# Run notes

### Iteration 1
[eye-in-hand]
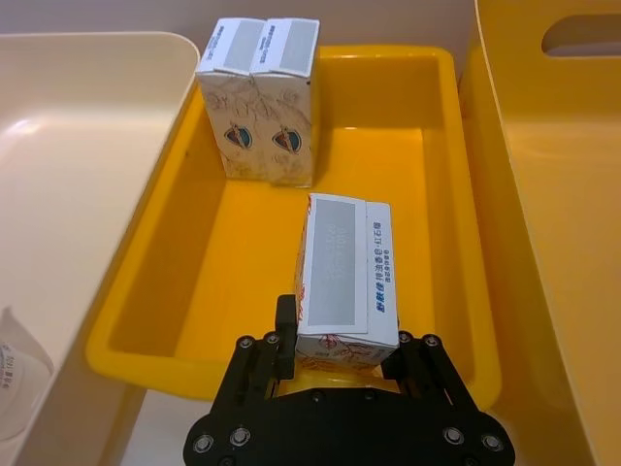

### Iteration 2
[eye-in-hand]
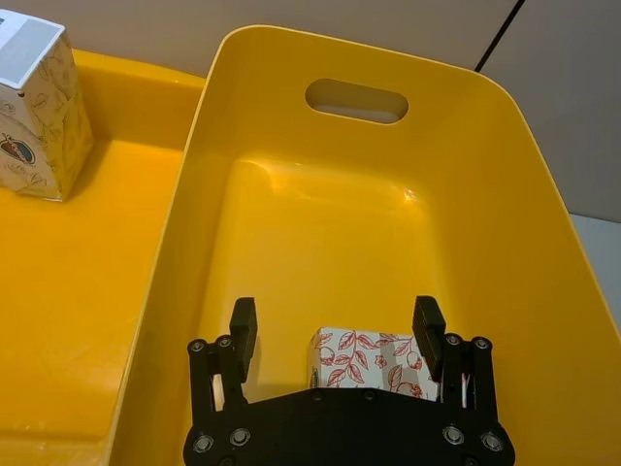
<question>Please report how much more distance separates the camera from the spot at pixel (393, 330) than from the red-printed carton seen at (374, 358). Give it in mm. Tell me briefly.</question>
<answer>Roughly 50 mm.</answer>
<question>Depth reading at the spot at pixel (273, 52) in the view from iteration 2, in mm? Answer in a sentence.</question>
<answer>I'd estimate 257 mm.</answer>
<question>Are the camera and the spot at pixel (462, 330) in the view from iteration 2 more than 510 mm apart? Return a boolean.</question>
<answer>False</answer>
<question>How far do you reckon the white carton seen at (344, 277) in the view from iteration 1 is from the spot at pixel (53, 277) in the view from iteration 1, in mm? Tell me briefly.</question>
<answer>roughly 245 mm</answer>
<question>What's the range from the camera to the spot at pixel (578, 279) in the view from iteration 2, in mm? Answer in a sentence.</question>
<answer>I'd estimate 193 mm.</answer>
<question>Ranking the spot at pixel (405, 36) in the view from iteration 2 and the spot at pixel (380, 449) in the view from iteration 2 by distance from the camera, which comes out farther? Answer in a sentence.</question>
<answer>It would be the spot at pixel (405, 36) in the view from iteration 2.</answer>
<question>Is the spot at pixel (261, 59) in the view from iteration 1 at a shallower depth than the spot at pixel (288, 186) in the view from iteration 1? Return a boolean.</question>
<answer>True</answer>
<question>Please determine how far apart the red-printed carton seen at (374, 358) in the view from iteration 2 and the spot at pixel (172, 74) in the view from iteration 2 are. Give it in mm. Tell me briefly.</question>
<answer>238 mm or so.</answer>
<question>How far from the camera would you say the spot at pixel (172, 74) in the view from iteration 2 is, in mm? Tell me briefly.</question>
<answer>Roughly 271 mm.</answer>
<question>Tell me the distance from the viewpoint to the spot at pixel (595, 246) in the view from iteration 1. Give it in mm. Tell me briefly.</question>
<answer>Roughly 256 mm from the viewpoint.</answer>
